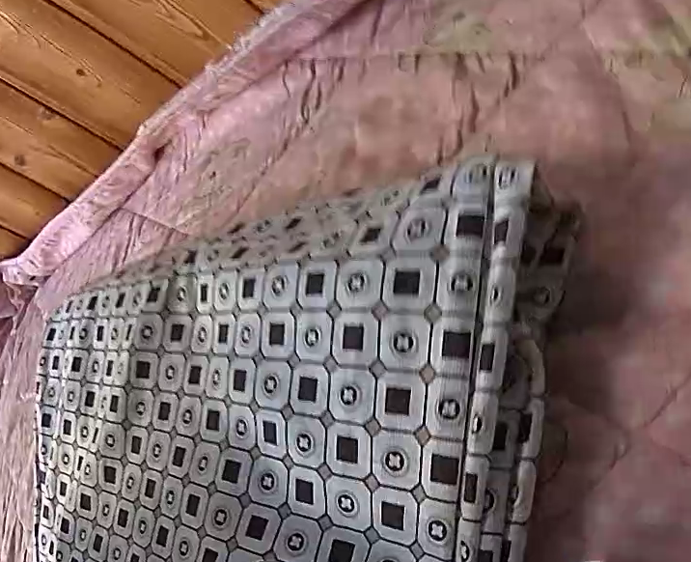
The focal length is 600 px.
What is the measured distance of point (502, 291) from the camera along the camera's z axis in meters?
0.130

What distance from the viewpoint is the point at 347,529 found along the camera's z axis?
0.139 meters

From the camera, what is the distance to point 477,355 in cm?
12.8

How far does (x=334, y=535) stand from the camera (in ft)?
0.463
